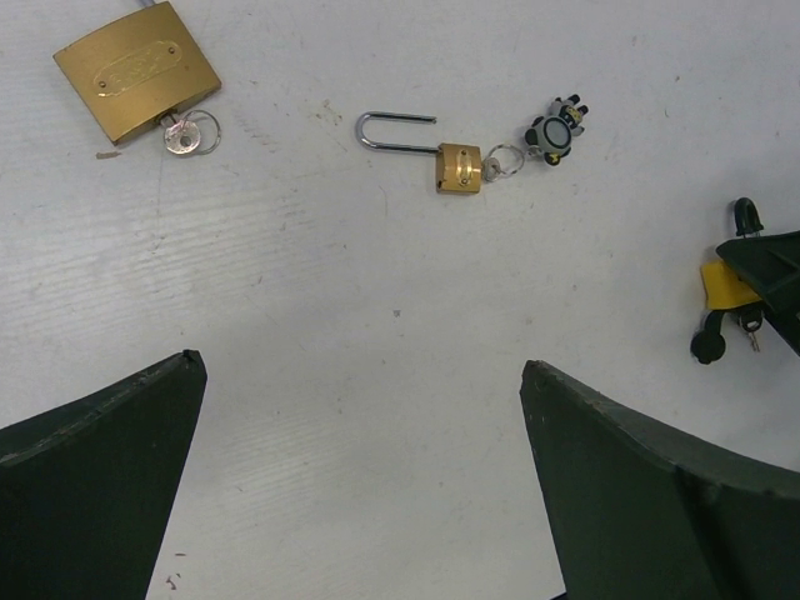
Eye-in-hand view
Relative to the gripper, how far over to the left or right is the small brass padlock at <136, 68>?
Answer:
left by 12.2 cm
How far in the gripper's pointing direction does the small brass padlock at <136, 68> lie beyond the fingertips?
Answer:
18.8 cm
